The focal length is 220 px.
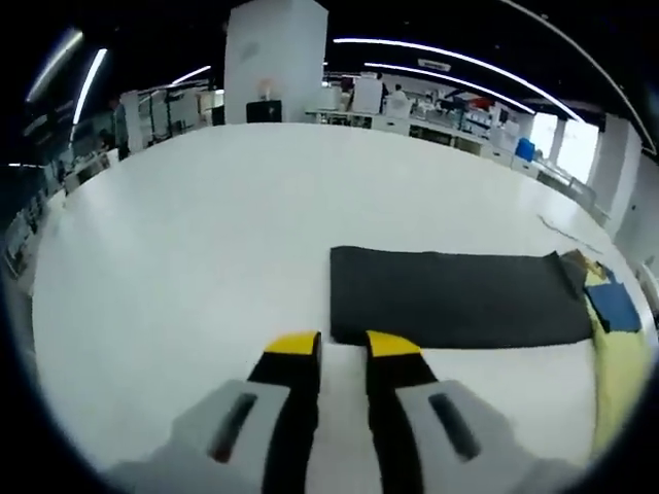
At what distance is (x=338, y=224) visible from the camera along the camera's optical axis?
228mm

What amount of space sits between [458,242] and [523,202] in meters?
0.371

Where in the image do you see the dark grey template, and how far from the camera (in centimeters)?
(453, 297), 15.3 centimeters

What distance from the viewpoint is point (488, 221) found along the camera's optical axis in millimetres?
270

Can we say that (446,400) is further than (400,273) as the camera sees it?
No

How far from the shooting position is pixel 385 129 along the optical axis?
1.985 metres

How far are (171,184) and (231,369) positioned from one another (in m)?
0.379

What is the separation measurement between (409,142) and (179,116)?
5.702 m

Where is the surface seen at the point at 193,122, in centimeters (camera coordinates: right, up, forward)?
(-357.3, 291.6, 383.4)

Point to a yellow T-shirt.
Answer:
(623, 355)

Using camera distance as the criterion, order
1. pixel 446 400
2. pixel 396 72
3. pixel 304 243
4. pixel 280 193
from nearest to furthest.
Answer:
pixel 446 400, pixel 304 243, pixel 280 193, pixel 396 72

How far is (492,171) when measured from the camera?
0.583 metres

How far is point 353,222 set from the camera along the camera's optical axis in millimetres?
233

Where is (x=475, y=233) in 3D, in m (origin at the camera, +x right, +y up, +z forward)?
(0.175, 0.011, 0.240)

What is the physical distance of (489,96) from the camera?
161.45 inches

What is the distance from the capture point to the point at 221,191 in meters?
0.283

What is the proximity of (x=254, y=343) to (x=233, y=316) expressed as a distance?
2.7 cm

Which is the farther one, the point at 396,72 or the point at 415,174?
the point at 396,72

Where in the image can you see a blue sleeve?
(615, 306)

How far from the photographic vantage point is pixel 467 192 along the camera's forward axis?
354mm
